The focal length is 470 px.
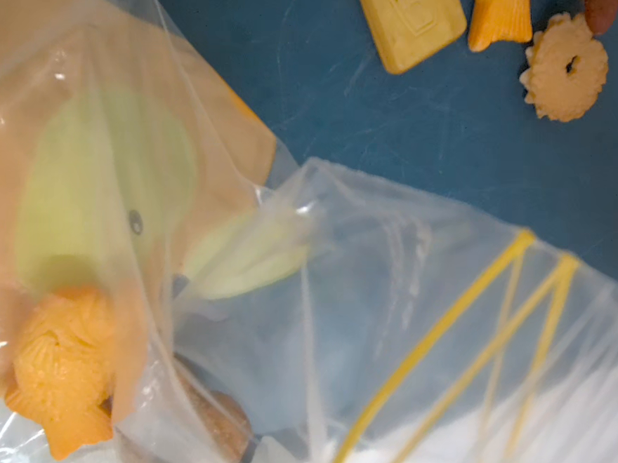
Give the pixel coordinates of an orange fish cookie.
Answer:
(64,370)

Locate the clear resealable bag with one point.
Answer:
(398, 348)

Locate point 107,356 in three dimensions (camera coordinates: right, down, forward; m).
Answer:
(-0.068, 0.041, 0.162)

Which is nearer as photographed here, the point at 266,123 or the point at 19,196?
the point at 19,196

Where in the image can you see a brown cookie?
(194, 450)

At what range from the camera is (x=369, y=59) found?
0.605ft

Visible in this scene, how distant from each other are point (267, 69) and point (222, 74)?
0.051ft

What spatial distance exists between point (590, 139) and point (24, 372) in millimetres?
254

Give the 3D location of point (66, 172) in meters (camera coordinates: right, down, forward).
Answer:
(-0.074, -0.016, 0.153)

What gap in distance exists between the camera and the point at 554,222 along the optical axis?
228mm

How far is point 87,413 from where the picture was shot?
6.20 inches

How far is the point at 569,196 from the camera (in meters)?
0.23

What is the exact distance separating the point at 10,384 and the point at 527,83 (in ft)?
0.74

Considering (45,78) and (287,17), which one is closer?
(45,78)

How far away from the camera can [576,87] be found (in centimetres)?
21.0

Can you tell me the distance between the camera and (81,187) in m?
0.15

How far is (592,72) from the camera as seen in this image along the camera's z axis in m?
0.21

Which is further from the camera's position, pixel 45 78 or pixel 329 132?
pixel 329 132

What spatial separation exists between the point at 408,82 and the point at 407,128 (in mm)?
16

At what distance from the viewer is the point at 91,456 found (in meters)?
0.18
